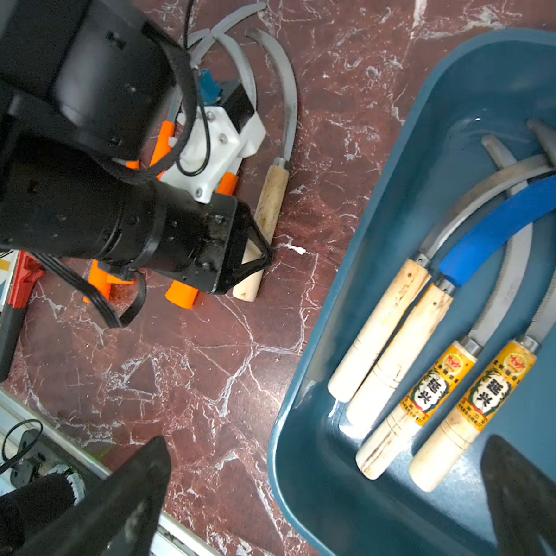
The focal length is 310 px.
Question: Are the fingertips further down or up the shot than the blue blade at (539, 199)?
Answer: The fingertips are further down in the shot.

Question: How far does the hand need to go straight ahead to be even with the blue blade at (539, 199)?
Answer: 0.178 meters along the approach axis.

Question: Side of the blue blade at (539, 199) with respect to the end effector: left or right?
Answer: Right, as far as I can tell.

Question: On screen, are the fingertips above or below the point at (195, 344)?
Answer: In the shot, the fingertips are below the point at (195, 344).

